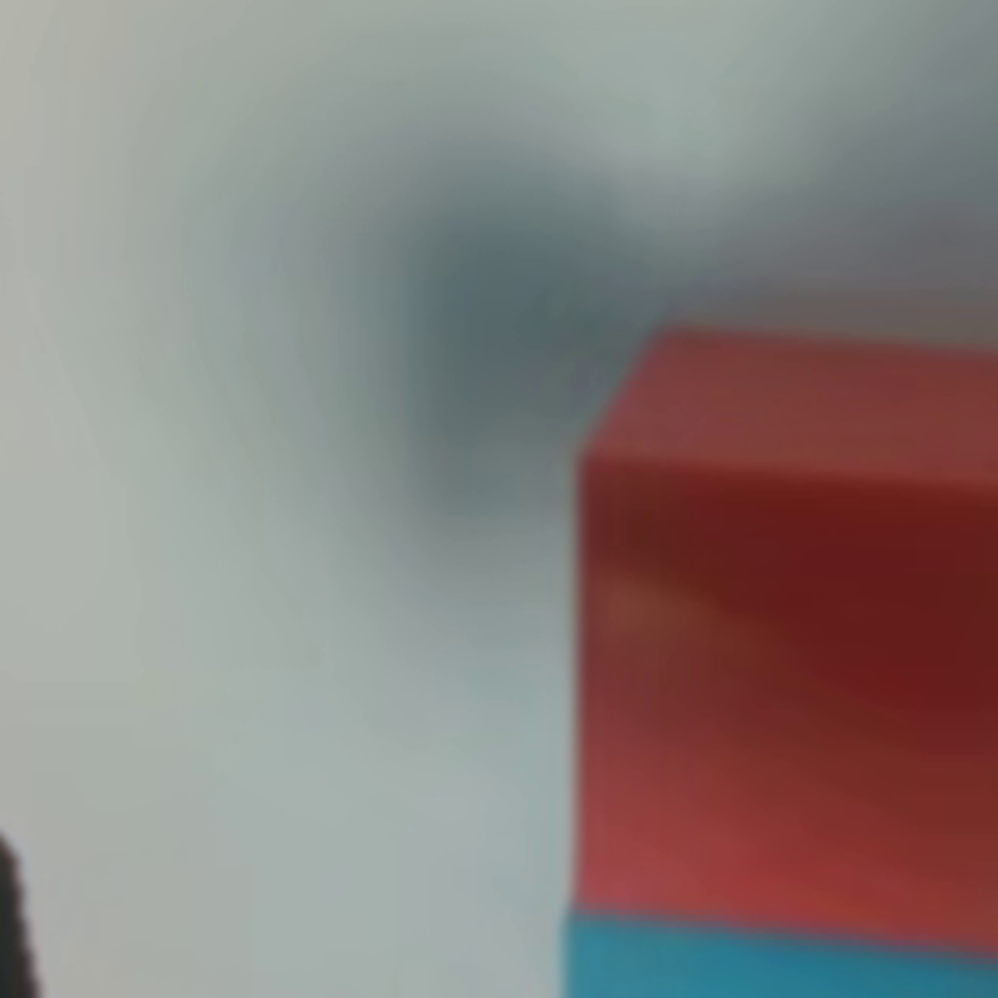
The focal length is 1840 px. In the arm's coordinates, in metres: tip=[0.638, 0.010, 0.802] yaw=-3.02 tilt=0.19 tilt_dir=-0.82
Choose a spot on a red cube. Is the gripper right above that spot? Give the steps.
Red cube: at (849, 609)
Going straight down, the gripper lands at: (811, 720)
Gap right in the image ≈ 0.003 m
Gap up in the image ≈ 0.010 m
Image right, in the arm's axes = (cos(yaw), sin(yaw)) = (cos(-3.02), sin(-3.02)) = (-0.993, -0.121)
Image up, in the arm's axes = (-sin(yaw), cos(yaw)) = (0.121, -0.993)
Move = gap right × image right + gap up × image up = 0.003 × (-0.993, -0.121) + 0.010 × (0.121, -0.993) = (-0.002, -0.010) m
Goal = tip + move = (0.638, 0.010) + (-0.002, -0.010) = (0.636, 0.000) m
Distance to move = √((-0.002)² + (-0.010)²) = 0.010 m
Lined up (within 0.02 m)? 0.010 < 0.02, so yes
